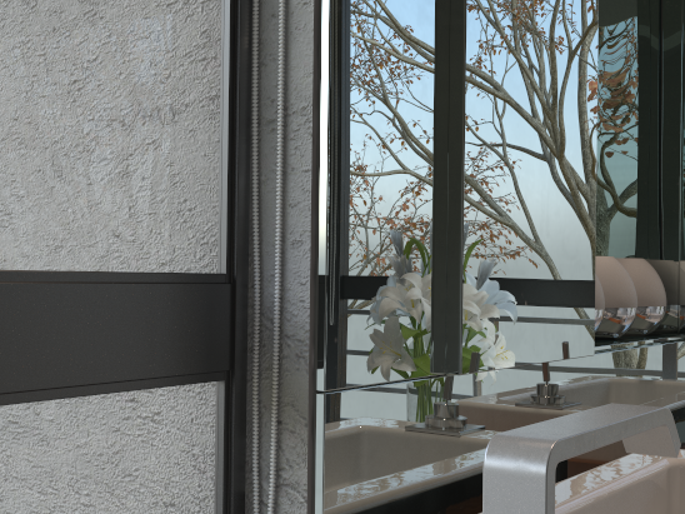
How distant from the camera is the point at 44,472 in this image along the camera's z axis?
16.5 ft

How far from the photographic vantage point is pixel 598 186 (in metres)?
2.04

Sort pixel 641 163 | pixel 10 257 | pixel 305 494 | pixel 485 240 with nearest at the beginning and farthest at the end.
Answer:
pixel 305 494
pixel 485 240
pixel 641 163
pixel 10 257

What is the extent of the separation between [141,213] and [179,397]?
3.05 feet

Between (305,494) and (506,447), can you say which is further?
(305,494)

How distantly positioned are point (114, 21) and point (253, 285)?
4412mm

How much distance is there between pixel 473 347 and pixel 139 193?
4.07 m

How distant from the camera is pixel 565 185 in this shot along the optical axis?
1374mm

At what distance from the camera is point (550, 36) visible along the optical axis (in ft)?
4.37

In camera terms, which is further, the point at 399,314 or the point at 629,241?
the point at 629,241

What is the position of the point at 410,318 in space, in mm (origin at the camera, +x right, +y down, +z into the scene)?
(66, 60, 1078)

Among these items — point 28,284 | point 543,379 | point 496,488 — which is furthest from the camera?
point 543,379

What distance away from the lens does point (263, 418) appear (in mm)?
975

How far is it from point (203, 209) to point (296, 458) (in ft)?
14.1

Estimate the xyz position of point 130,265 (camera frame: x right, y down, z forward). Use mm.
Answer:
(-970, 40, 5040)

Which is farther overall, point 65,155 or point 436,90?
point 65,155

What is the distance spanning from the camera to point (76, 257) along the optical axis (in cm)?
525

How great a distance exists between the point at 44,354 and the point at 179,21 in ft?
15.2

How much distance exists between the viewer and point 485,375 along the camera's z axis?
122 centimetres

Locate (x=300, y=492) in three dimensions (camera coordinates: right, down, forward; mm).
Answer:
(-36, 202, 952)

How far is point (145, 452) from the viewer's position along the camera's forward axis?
16.3ft

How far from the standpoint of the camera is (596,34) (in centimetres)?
147

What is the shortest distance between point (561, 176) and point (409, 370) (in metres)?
0.41
